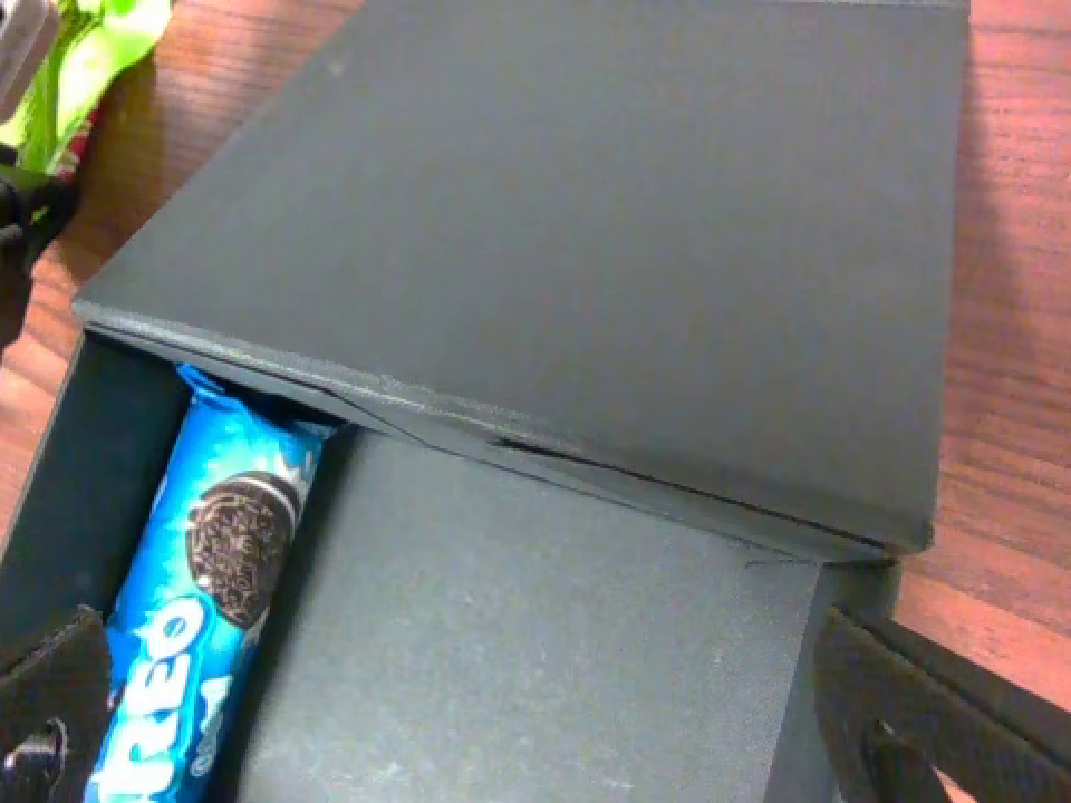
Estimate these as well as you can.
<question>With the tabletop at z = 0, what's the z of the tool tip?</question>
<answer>5.0in</answer>
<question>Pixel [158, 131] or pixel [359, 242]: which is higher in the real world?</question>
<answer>pixel [359, 242]</answer>
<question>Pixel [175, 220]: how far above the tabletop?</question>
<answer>2.5in</answer>
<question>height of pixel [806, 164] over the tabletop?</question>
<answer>1.2in</answer>
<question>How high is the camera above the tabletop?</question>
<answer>8.7in</answer>
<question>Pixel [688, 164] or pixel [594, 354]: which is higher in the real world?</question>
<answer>pixel [594, 354]</answer>
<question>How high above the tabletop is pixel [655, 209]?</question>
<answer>1.7in</answer>
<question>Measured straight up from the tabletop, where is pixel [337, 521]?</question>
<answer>0.0in</answer>
